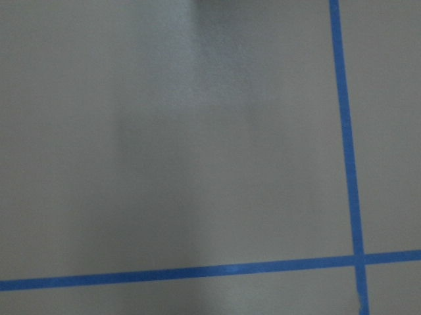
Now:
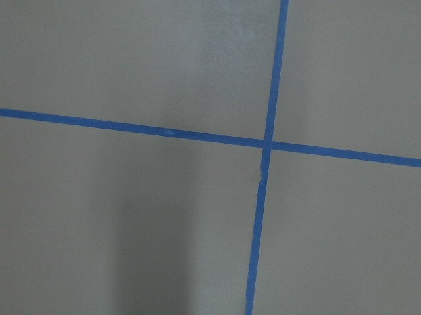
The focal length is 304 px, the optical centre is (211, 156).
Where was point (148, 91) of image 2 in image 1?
[197, 221]
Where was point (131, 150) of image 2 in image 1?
[191, 302]
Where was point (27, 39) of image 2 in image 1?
[29, 183]
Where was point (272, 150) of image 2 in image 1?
[367, 266]
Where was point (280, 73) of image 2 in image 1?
[355, 166]
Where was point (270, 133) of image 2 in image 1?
[359, 245]
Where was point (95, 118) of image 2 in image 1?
[136, 269]
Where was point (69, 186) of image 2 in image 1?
out of view
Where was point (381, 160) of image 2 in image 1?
out of view
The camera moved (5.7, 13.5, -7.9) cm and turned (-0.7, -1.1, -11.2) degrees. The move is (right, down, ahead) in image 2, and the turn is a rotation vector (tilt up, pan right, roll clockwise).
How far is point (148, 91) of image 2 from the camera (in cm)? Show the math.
Same point in image 1: (197, 221)
Lens distortion: small
Without the rotation = (197, 221) rotated by (0.7, 1.1, 11.2) degrees = (191, 214)
Parallax in y = 214 − 91 = 123 px
Pixels from centre = 214 − 156 = 58 px
Depth = (focal length × move down − pixels from centre × move ahead) / parallax = (304 × 13.5 − 58 × (-7.9)) / 123 = (4104 − (-458.2)) / 123 = 4562.2 / 123 = 37.1 cm
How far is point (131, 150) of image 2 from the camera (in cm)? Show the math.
Same point in image 1: (191, 302)
Lens distortion: small
Without the rotation = (191, 302) rotated by (0.7, 1.1, 11.2) degrees = (170, 291)
Parallax in y = 291 − 150 = 141 px
Pixels from centre = 291 − 156 = 135 px
Depth = (focal length × move down − pixels from centre × move ahead) / parallax = (304 × 13.5 − 135 × (-7.9)) / 141 = (4104 − (-1066.5)) / 141 = 5170.5 / 141 = 36.7 cm
